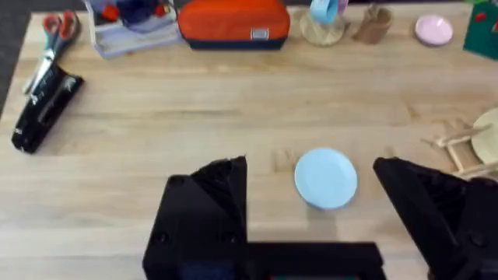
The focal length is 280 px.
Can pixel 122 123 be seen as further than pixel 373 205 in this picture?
Yes

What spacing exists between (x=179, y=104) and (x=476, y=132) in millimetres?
568

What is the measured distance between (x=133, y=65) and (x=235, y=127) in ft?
0.885

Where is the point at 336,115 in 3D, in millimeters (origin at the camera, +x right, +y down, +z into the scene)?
(182, -56, 575)

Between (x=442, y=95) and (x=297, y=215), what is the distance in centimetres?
39.7

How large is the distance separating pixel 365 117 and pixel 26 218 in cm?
66.9

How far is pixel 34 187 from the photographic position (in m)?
0.531

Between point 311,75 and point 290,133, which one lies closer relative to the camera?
point 290,133

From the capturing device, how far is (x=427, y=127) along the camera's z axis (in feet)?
1.849

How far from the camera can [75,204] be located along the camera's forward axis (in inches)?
20.46

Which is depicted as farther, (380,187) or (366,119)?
(366,119)

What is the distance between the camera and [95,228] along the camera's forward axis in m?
0.505

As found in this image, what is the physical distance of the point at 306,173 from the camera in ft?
1.739

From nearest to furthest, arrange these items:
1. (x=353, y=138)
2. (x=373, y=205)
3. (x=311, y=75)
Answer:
(x=373, y=205) → (x=353, y=138) → (x=311, y=75)

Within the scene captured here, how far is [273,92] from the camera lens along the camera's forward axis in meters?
0.595

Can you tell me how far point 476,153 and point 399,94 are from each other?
17.8 cm

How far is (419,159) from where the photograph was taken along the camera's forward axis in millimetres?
542

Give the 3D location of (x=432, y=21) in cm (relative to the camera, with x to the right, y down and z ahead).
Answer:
(42.0, -27.3, 64.1)

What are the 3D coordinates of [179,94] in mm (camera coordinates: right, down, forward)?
(-142, -102, 595)

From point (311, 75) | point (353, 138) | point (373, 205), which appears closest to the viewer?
point (373, 205)

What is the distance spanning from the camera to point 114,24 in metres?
0.611

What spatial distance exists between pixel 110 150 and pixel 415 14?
0.742 metres

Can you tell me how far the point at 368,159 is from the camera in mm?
543
